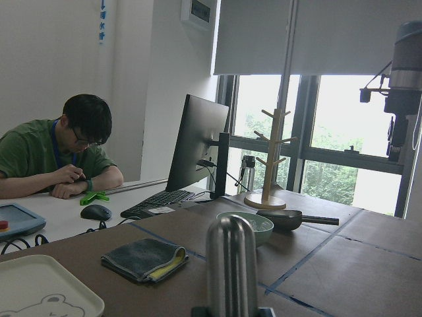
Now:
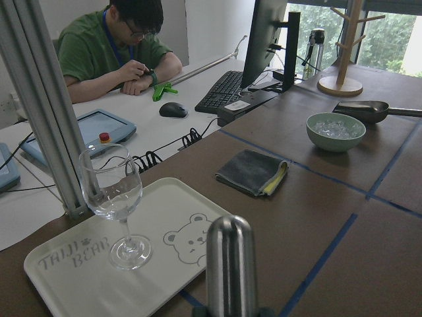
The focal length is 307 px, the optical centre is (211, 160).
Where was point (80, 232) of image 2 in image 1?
out of view
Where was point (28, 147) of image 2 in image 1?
out of view
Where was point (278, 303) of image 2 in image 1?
out of view
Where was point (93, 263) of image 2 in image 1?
out of view
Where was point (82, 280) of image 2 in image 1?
out of view
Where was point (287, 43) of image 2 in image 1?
[217, 159]
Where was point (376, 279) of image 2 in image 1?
out of view
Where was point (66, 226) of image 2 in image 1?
out of view
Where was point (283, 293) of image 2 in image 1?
out of view
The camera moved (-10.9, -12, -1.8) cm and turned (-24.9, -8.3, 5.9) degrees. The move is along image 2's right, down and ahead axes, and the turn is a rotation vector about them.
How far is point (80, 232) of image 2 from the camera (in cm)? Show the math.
Match in image 1: out of view, so can't triangulate
Depth ~ 57.6 cm
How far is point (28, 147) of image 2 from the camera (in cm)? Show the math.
Match in image 1: out of view, so can't triangulate
Depth ~ 96.2 cm
